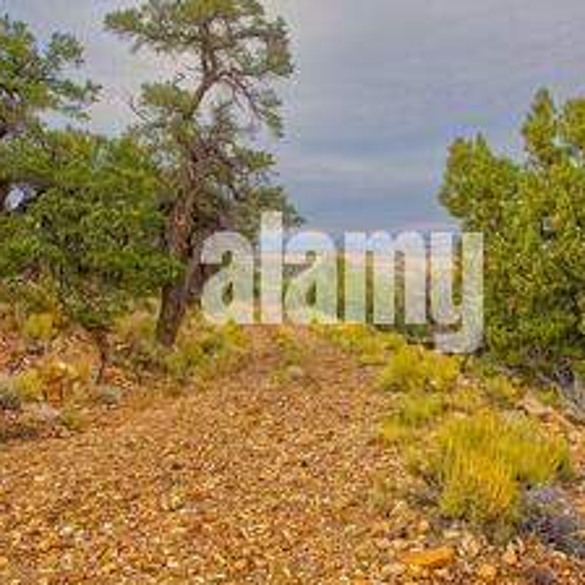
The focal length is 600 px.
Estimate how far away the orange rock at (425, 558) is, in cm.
389.1
